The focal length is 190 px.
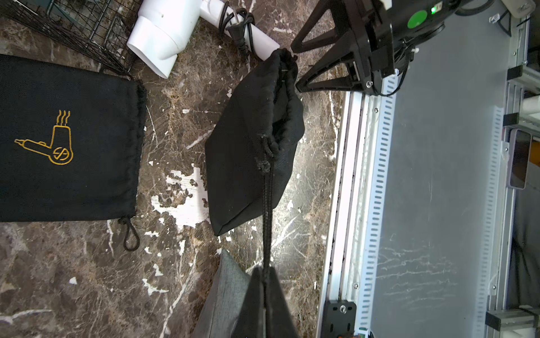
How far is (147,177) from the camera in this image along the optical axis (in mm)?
300

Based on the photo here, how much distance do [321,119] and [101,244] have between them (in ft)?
1.385

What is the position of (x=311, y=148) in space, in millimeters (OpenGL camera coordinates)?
(95, 38, -376)

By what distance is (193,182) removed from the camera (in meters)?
0.317

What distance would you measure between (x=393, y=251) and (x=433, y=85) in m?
0.385

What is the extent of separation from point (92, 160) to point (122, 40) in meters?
0.178

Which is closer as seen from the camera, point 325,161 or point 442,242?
point 325,161

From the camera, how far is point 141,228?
29.7cm

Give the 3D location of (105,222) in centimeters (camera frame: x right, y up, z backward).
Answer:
(-23.8, -7.7, -28.5)

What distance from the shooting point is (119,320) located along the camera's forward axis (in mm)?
288

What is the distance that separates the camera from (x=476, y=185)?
19.70 inches

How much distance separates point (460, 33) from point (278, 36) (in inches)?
19.82

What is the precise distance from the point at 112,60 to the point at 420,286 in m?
0.722

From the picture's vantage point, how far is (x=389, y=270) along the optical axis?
42.2 cm

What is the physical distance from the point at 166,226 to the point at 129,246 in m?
0.058

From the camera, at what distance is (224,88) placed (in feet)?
1.087

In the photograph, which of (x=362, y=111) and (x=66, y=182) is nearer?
(x=66, y=182)

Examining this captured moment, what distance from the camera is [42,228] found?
0.265m

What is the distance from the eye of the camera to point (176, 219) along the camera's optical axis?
0.310 meters

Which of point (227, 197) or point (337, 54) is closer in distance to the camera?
point (337, 54)

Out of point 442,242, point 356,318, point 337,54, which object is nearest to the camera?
point 337,54

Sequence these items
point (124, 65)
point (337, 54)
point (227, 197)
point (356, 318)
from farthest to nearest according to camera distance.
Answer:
point (356, 318) > point (124, 65) > point (227, 197) > point (337, 54)

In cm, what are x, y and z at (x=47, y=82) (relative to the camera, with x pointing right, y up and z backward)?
(-29.6, 11.1, -25.9)
